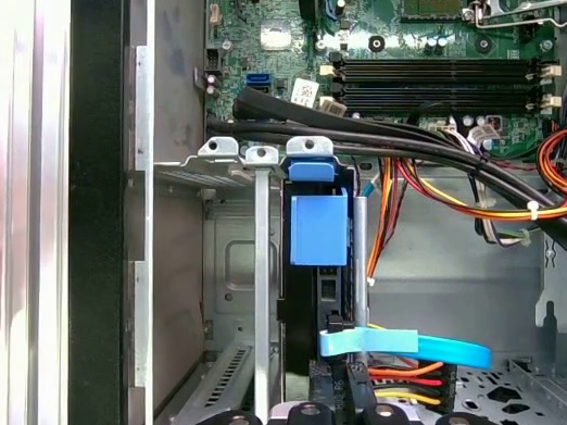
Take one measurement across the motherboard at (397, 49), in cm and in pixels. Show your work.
Real size ≈ 24.4 cm
Edge pixels: (208, 46), (555, 52)
Apparent size = √((555 - 208)² + (52 - 46)²) = 347 px
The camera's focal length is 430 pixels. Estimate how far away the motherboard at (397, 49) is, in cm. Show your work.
Distance = focal length × real size / apparent size = 430 × 24.4 / 347 = 30.2 cm
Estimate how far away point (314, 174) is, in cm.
15.6
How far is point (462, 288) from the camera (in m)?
0.32
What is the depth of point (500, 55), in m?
0.30
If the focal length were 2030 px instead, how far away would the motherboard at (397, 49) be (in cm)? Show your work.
Distance = focal length × real size / apparent size = 2030 × 24.4 / 347 = 142.7 cm
